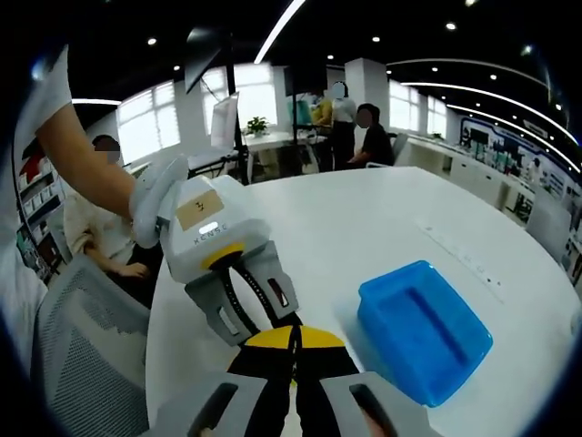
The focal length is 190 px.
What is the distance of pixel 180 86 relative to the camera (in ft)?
8.693

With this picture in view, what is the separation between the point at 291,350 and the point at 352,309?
0.187 metres

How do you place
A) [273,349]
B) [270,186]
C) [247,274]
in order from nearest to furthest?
[273,349] → [247,274] → [270,186]

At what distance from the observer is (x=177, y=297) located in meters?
0.262

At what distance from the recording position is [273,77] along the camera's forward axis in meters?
3.184

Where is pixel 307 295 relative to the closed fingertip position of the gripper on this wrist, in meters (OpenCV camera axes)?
(0.017, 0.026, 0.139)

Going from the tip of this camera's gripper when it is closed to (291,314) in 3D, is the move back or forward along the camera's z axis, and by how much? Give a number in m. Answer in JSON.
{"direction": "forward", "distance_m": 0.024}

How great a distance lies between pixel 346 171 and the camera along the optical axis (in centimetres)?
76.4

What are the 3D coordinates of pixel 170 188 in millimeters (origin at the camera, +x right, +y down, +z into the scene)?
(-73, -27, 96)

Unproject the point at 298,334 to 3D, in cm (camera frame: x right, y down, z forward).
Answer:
(0.3, 5.8, 10.0)

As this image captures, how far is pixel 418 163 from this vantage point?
2.534 metres

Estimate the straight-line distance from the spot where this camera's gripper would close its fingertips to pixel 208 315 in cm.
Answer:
7.2

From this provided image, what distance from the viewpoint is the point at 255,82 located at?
10.307 feet

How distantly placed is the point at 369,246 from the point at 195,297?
0.311 metres

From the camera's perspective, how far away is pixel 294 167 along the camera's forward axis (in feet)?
8.163

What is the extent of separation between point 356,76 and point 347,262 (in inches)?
167.77

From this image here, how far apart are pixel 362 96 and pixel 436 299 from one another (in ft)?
13.486

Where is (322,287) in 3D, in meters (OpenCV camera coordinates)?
(0.043, 0.080, 0.276)

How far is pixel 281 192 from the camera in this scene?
590 mm

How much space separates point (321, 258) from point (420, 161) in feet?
10.670

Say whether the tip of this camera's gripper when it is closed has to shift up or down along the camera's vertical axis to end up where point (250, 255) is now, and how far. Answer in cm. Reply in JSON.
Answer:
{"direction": "up", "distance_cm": 4.5}

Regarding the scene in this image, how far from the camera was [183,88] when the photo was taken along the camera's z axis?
2.711 meters

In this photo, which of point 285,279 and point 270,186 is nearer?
point 285,279

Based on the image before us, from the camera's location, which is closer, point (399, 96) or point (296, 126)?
point (296, 126)

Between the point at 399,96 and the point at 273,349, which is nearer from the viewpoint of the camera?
the point at 273,349

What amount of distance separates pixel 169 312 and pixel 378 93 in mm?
4509

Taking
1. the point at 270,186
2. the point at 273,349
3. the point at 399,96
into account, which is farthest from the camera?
the point at 399,96
